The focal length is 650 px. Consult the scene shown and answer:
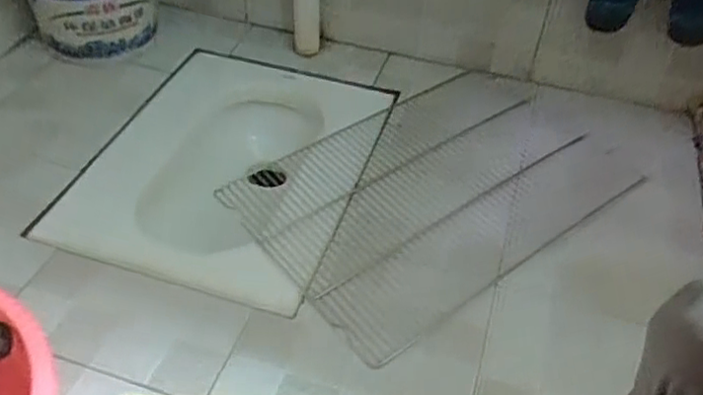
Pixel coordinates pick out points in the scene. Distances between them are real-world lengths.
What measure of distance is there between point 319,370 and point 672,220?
0.62 meters

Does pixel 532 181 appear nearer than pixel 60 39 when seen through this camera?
Yes

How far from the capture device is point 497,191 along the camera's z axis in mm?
1058

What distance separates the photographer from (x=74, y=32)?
1236 millimetres

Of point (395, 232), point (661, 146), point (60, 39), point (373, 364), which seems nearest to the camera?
point (373, 364)

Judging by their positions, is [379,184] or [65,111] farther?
[65,111]

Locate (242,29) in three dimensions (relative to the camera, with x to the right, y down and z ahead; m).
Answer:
(-0.221, -0.341, 1.312)

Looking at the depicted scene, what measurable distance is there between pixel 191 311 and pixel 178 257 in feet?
0.35

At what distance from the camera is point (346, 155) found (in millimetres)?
1106

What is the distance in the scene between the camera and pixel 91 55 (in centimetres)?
126.6

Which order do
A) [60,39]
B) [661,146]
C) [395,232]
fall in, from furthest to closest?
[60,39]
[661,146]
[395,232]

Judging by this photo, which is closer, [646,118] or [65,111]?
[646,118]

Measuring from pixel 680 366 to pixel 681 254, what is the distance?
27.35 inches

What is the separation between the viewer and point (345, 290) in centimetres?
88.7

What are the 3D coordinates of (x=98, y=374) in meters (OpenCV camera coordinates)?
(-0.301, 0.211, 0.771)

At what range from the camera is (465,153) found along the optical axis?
1144mm

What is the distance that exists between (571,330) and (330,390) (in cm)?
34.1

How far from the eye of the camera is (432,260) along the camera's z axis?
0.96 m

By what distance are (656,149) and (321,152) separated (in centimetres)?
57.8

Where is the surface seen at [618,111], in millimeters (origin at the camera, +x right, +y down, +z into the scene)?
(502, -162, 1218)

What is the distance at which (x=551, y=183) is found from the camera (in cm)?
105.2

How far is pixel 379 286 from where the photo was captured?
2.964 feet

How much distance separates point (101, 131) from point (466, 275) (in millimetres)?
837
